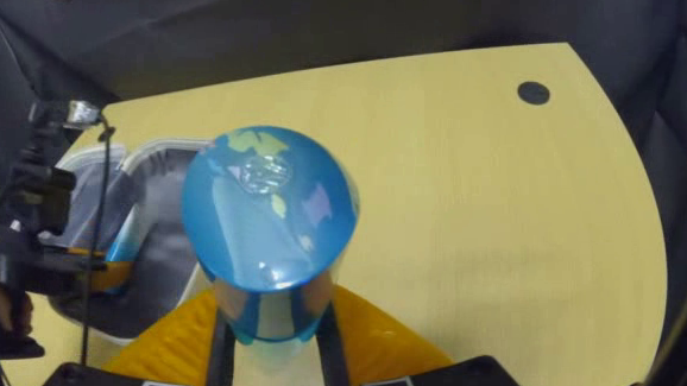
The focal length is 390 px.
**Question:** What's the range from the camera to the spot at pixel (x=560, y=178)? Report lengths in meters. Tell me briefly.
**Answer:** The spot at pixel (x=560, y=178) has a depth from the camera of 0.427 m.

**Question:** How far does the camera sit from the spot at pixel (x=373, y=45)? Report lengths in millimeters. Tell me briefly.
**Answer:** The distance from the camera to the spot at pixel (x=373, y=45) is 700 mm.

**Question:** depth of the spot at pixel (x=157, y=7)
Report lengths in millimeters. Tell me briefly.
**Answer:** From the viewpoint of this photo, the spot at pixel (x=157, y=7) is 644 mm away.

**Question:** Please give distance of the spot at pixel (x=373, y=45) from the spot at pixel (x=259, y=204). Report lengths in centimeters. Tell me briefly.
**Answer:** The distance from the spot at pixel (x=373, y=45) to the spot at pixel (x=259, y=204) is 71.0 cm.

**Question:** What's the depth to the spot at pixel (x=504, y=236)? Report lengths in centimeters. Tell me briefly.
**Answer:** The spot at pixel (x=504, y=236) sits 40.4 cm from the camera.

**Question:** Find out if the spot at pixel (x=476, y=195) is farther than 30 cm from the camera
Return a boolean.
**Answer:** True

